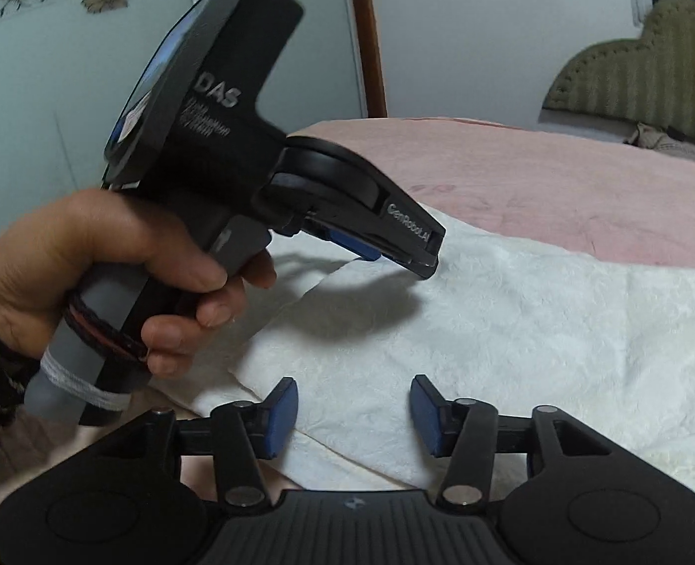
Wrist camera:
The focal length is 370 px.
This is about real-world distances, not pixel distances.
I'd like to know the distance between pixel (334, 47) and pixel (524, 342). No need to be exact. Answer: approx 1564 mm
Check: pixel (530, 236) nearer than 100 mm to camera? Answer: no
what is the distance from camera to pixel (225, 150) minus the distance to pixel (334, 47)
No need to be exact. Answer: Just about -1237 mm.
